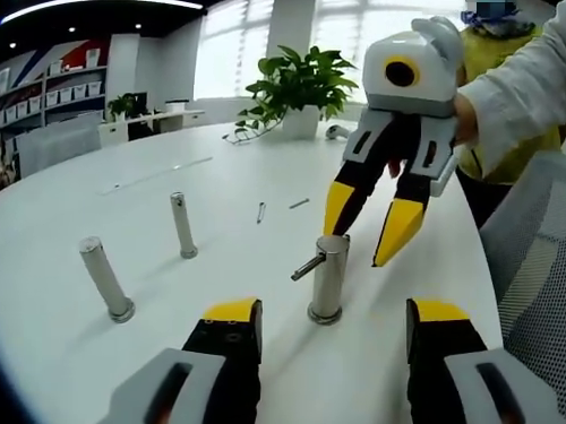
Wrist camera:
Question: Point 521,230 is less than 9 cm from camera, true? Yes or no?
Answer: No.

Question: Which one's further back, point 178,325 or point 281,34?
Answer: Point 281,34.

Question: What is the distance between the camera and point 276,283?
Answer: 19.5 cm.

